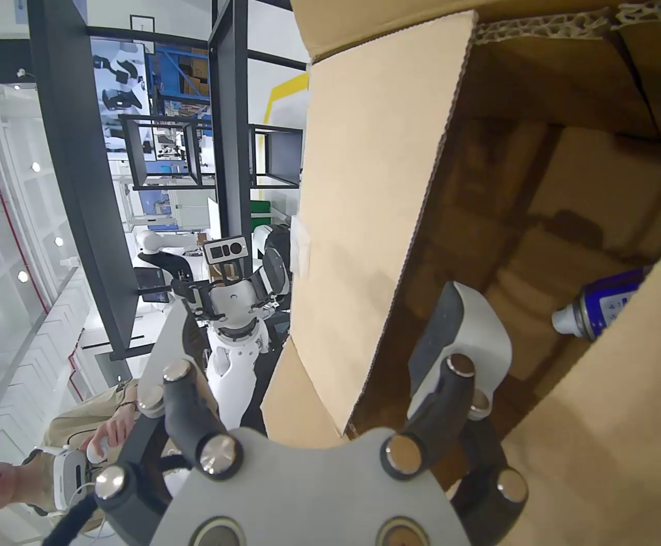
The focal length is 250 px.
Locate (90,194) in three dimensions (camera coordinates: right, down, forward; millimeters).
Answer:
(-525, -182, 549)

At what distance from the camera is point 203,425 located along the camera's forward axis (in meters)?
0.066

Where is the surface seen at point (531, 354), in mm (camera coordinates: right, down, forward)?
(177, 67, 203)

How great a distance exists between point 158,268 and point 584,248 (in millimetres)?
1771

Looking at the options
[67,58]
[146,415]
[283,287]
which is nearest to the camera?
[146,415]

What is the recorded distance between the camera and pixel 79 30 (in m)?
0.500

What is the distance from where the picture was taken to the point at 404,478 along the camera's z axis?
0.183 ft

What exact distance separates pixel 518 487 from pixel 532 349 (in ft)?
0.623

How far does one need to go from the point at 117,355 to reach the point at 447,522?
0.811 m

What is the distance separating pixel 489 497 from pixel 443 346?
1.50 inches

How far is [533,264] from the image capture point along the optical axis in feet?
0.636

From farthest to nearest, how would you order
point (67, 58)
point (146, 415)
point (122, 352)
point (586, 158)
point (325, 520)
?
point (122, 352) > point (67, 58) > point (586, 158) > point (146, 415) > point (325, 520)

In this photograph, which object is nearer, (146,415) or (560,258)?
(146,415)

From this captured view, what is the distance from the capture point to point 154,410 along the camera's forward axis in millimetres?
75

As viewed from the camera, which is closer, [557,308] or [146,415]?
[146,415]

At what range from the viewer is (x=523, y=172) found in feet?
0.619

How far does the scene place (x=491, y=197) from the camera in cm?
21.3

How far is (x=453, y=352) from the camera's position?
0.244 feet

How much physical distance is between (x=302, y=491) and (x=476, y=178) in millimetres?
258

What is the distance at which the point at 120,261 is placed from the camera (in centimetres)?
73.1

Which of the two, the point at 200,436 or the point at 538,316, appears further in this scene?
the point at 538,316

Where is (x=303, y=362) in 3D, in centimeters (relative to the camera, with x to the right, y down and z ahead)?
(-1.8, 8.9, 25.1)

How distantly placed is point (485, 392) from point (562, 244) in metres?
0.174
